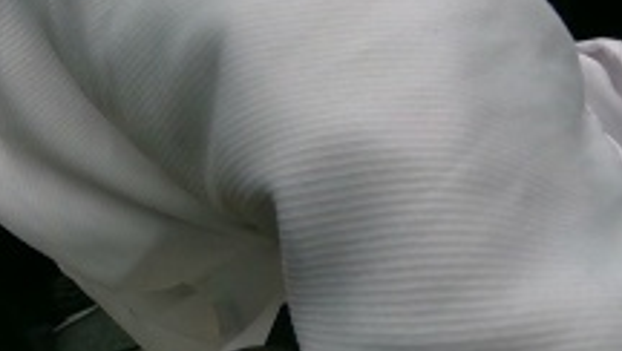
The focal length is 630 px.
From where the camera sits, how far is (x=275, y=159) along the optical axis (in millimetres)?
70

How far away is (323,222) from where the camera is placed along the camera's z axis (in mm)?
68

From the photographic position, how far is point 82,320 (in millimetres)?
1915

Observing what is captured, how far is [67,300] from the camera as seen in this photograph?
6.656 feet

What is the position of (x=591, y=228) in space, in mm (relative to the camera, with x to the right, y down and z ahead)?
(32, 6, 68)

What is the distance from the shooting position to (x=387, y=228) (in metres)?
0.07

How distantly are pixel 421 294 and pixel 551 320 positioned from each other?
0.01 m

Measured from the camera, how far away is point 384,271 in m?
0.07

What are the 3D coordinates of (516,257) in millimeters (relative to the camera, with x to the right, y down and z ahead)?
(22, 9, 64)

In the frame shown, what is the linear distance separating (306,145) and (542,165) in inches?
1.05

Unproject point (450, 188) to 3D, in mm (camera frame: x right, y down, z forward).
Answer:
(15, 1, 65)

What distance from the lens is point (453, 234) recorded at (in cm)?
6.4

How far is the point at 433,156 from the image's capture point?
6.5cm

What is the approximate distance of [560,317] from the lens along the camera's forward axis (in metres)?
0.06

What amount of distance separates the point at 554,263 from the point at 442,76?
24 mm

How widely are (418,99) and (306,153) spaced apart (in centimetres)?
1.3
